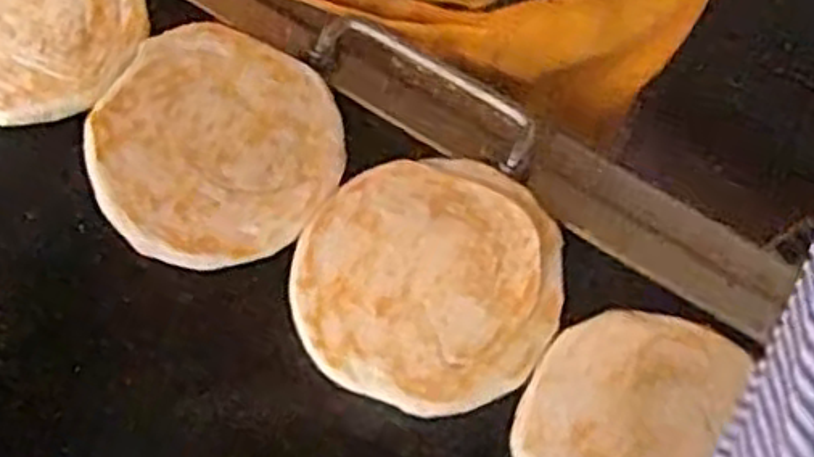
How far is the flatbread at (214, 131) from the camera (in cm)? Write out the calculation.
Endpoints: (83, 146), (344, 146)
Physical size ≈ 13.3 cm
Apparent size = 344 − 83 = 261 px
Focal length ≈ 990 px
Distance from the camera = focal length × physical size / apparent size = 990 × 13.3 / 261 = 50.4 cm
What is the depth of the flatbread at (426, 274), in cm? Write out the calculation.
Endpoints: (288, 289), (563, 289)
Physical size ≈ 13.2 cm
Apparent size = 563 − 288 = 275 px
Distance from the camera = focal length × physical size / apparent size = 990 × 13.2 / 275 = 47.5 cm
